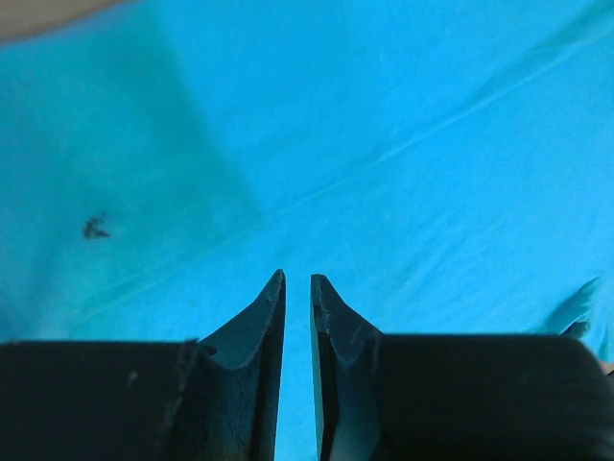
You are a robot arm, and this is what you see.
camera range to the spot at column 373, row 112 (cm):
19.9
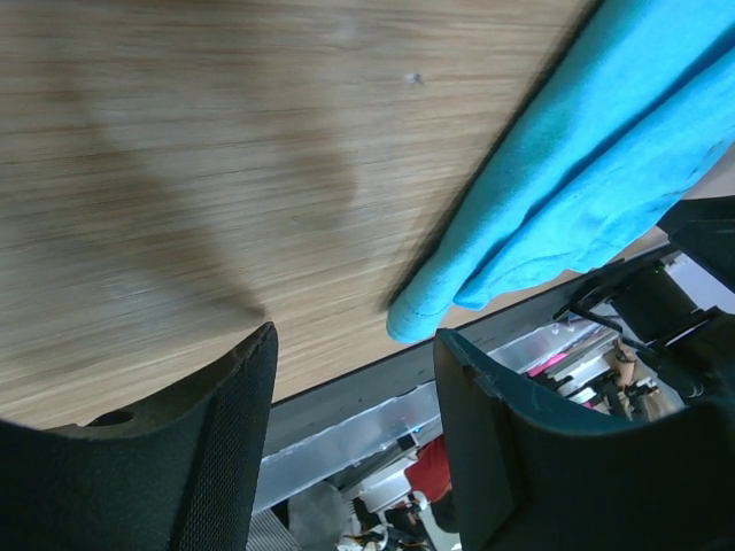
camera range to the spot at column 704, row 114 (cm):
14.9
